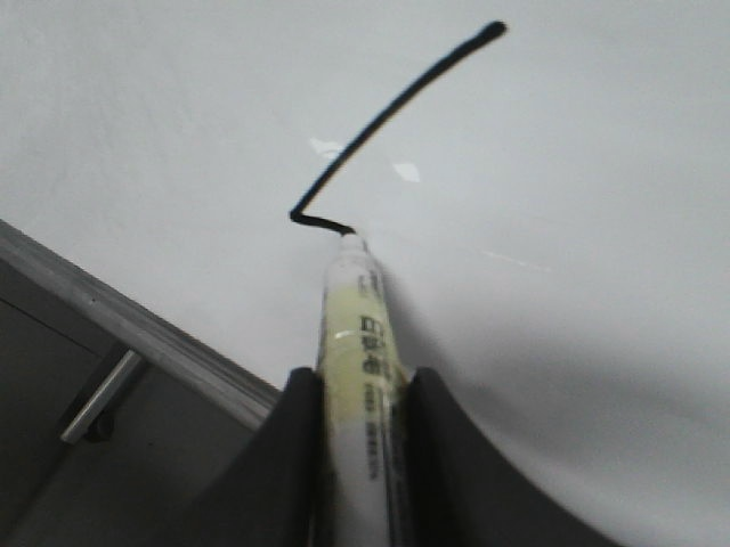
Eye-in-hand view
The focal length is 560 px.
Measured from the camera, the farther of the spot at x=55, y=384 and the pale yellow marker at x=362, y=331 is the spot at x=55, y=384.
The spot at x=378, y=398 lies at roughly 100 millimeters from the camera.
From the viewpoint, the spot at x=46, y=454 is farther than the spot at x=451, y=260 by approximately 1040 millimeters.
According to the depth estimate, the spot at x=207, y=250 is 208 millimeters from the camera.
